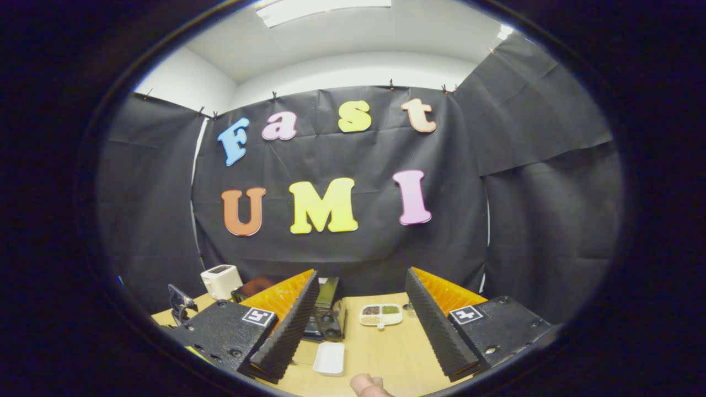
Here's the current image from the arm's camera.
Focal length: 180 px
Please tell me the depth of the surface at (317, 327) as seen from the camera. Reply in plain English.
The surface at (317, 327) has a depth from the camera of 37.5 cm.
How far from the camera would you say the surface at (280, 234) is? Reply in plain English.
The distance from the camera to the surface at (280, 234) is 86.2 cm.
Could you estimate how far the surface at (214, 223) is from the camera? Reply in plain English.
The distance between the lens and the surface at (214, 223) is 86.4 cm.
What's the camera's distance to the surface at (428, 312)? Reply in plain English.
From where the picture was taken, the surface at (428, 312) is about 8.0 cm away.
